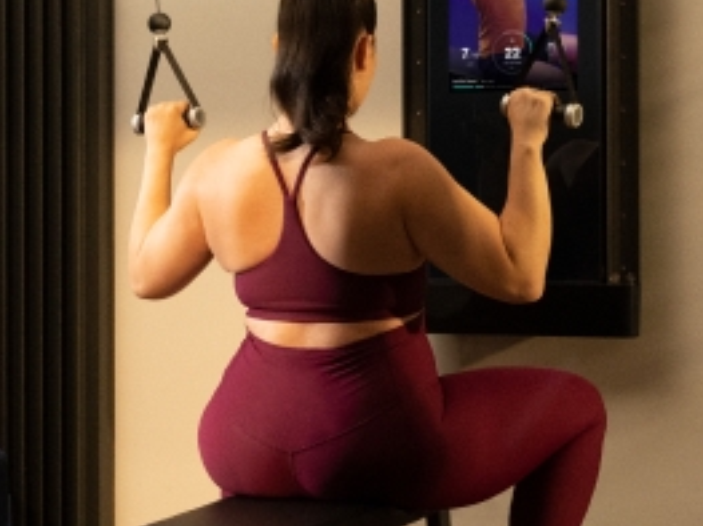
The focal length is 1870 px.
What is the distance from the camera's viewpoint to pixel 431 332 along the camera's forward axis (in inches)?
172

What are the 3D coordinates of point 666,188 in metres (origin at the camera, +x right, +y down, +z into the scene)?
(0.71, -0.17, 4.17)

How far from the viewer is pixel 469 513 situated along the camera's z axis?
4442 mm

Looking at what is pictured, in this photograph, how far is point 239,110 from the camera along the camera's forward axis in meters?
4.59

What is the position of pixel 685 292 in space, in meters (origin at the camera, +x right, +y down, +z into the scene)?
(0.75, 0.07, 4.17)

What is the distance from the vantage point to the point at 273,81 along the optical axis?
3.12 meters

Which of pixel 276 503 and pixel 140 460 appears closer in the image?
pixel 276 503

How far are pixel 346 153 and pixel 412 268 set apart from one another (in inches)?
8.8

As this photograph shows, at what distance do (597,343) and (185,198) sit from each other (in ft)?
4.48

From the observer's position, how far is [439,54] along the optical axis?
4244 millimetres

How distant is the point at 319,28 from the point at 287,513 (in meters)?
0.77

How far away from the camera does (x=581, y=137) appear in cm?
411

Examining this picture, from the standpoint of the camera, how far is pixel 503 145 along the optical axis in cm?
421

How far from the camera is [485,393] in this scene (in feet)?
10.8

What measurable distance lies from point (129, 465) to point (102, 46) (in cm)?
103

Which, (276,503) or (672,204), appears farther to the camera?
(672,204)

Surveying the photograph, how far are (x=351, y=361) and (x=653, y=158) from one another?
4.40ft

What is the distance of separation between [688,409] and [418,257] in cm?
130

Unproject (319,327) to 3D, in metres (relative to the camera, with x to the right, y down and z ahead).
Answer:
(-0.05, 0.10, 3.10)

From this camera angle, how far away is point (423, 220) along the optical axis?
9.99 feet

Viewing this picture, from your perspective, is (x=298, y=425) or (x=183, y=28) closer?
(x=298, y=425)
